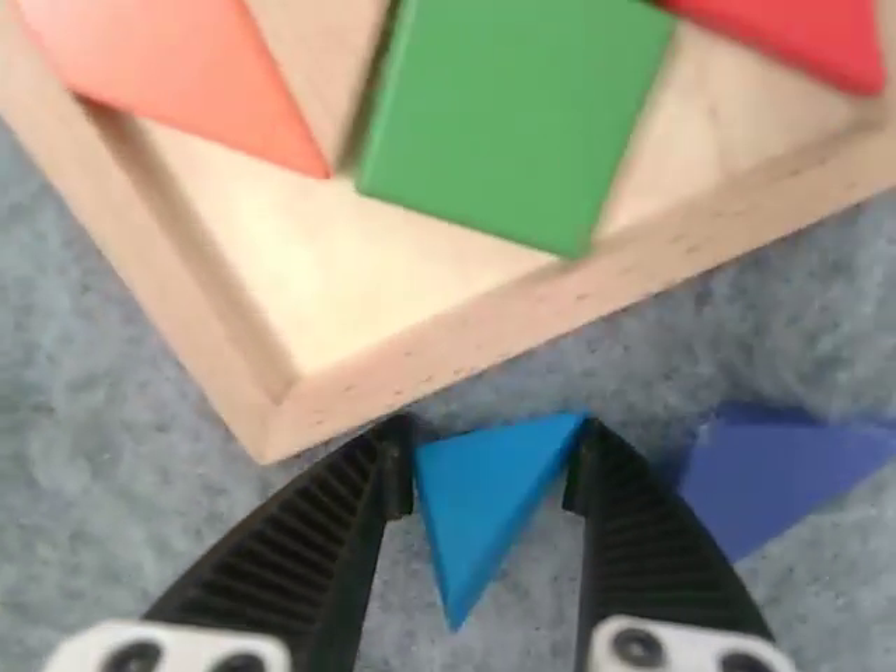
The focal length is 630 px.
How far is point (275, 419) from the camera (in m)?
0.105
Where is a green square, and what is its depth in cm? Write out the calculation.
Position in the image: (511, 98)
Edges: (387, 62), (629, 136)
Apparent span = sqrt((629 - 387)**2 + (136 - 62)**2) = 253 px
True span ~ 3.5 cm
Distance = focal length * true span / apparent span = 630 * 3.5 / 253 = 8.7 cm
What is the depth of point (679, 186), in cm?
10.2
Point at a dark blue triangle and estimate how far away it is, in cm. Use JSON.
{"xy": [763, 468], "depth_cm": 11.9}
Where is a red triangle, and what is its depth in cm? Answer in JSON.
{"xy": [826, 38], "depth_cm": 8.8}
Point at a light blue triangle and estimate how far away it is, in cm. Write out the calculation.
Position in the image: (483, 482)
Edges: (414, 456), (524, 526)
Apparent span = sqrt((524 - 414)**2 + (526 - 456)**2) = 130 px
True span ~ 2.3 cm
Distance = focal length * true span / apparent span = 630 * 2.3 / 130 = 11.1 cm
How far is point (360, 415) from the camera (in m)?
0.105
